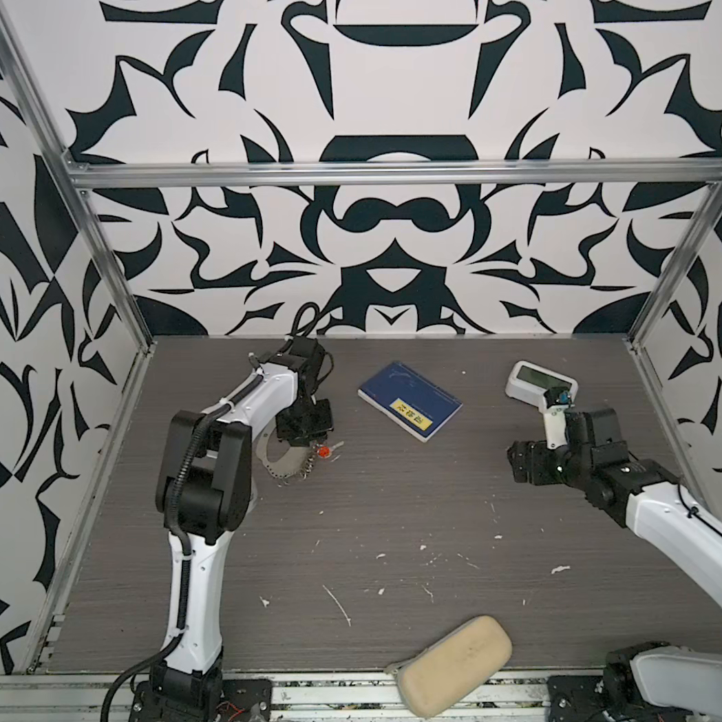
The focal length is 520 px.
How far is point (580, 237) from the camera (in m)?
1.083
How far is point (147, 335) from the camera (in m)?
1.255
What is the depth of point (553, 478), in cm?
78.7
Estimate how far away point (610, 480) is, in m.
0.619
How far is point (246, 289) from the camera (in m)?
1.166
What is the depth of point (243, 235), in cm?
106.3
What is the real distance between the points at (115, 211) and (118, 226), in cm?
3.0
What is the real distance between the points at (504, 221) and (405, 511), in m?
0.604
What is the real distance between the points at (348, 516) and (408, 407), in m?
0.267
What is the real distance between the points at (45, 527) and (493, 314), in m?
1.004
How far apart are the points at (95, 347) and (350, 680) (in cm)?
80.4
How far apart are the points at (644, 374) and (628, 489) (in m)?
0.737
